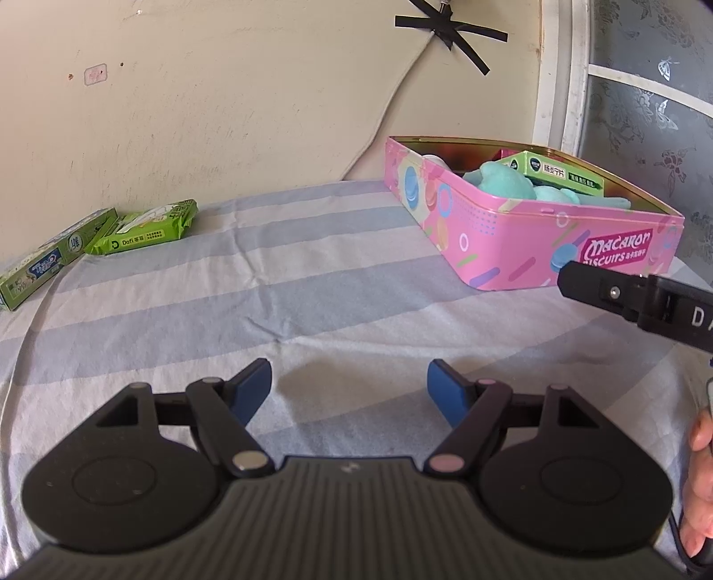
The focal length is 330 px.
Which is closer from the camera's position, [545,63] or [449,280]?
[449,280]

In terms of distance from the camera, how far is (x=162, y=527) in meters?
0.039

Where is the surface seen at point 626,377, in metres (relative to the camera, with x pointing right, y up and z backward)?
(0.177, -0.057, -0.149)

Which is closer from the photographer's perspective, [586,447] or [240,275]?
[586,447]

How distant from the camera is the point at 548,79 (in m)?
0.466

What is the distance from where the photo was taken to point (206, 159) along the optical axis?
392mm

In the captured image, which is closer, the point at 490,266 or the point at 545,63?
the point at 490,266

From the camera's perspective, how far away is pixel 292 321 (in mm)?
206

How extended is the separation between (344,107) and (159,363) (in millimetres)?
402

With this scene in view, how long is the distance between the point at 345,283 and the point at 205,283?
0.357 ft

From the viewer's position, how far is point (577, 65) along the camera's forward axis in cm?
41.8

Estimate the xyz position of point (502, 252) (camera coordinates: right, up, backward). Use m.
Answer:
(0.107, 0.024, -0.211)

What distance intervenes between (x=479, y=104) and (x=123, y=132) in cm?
55.6

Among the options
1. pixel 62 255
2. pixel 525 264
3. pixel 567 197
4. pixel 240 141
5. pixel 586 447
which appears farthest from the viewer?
pixel 240 141

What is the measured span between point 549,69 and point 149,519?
75.5 centimetres

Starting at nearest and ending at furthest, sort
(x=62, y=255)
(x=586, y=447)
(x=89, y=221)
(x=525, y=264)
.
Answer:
(x=586, y=447), (x=525, y=264), (x=62, y=255), (x=89, y=221)

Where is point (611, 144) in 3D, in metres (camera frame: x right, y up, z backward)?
(0.498, 0.269, -0.434)

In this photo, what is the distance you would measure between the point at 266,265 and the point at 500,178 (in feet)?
0.677

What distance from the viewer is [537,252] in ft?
0.699

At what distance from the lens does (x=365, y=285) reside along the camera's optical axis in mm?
239

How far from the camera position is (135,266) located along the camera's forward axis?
0.270 m

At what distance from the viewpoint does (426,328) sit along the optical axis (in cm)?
19.9

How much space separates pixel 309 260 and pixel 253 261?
47mm
